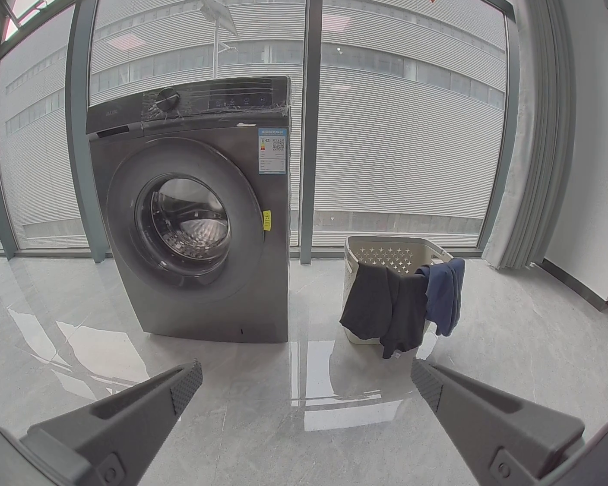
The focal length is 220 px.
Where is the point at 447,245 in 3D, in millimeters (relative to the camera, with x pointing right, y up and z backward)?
(1140, -15, -1605)

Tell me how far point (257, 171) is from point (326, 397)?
67.3 centimetres

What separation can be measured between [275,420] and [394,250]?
75.1cm

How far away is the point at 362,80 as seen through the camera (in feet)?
3.65

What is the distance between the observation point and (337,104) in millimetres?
1161

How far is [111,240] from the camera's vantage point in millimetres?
569

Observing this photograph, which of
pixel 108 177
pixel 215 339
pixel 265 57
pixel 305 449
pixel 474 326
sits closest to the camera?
pixel 305 449

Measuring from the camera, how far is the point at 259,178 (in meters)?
0.54

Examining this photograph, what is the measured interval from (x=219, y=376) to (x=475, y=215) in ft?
6.49

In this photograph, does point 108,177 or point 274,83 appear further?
point 108,177

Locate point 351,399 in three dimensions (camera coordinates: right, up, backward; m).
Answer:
(0.146, -0.475, -0.584)

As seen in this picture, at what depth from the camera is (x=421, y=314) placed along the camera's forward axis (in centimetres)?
67.8

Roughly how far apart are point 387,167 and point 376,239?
0.69 metres

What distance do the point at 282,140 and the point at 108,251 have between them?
164.0 cm

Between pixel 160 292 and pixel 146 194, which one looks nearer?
pixel 146 194

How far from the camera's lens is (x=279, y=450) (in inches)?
17.26

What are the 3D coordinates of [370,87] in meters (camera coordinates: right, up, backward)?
(0.385, 0.906, -1.131)

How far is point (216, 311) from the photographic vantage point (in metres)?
0.70

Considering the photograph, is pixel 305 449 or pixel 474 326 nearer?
pixel 305 449

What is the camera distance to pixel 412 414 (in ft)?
1.72

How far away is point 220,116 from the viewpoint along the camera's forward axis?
0.47 metres

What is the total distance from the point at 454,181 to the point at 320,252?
109.1cm

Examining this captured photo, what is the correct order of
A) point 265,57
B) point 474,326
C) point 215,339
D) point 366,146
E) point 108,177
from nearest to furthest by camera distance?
point 108,177 → point 215,339 → point 474,326 → point 265,57 → point 366,146
